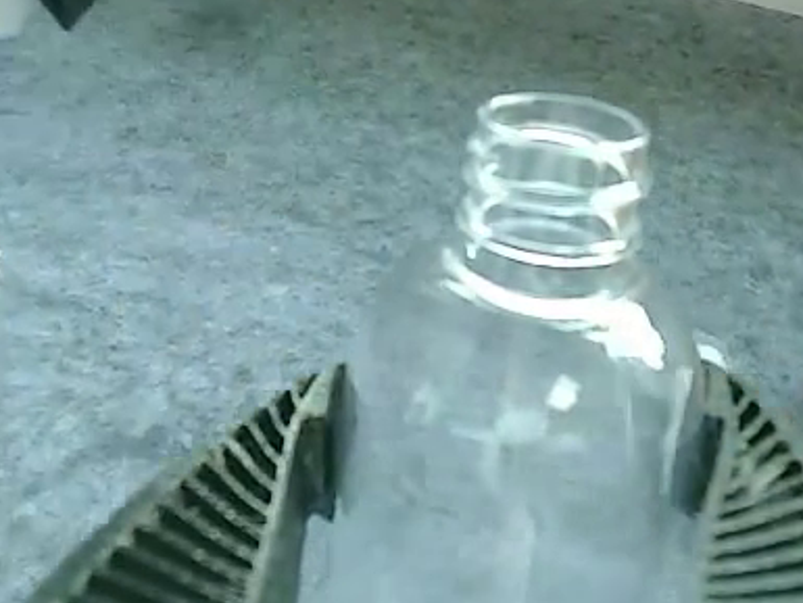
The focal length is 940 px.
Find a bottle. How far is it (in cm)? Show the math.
Location: (524, 414)
Opposite edges: (348, 391), (701, 426)
Size in the image = sqrt((701 - 348)^2 + (426 - 391)^2) = 355 px
True size: about 4.2 cm
Distance from the camera = focal length * true size / size in the image = 940 * 4.2 / 355 = 11.1 cm
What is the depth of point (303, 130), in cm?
33.3
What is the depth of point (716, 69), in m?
0.382
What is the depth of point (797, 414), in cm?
25.1
